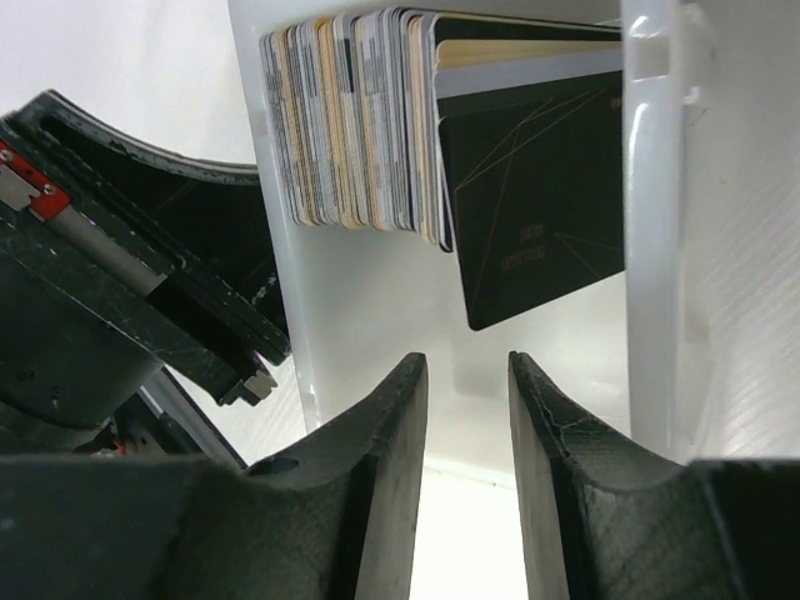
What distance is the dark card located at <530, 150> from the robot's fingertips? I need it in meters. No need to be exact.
0.06

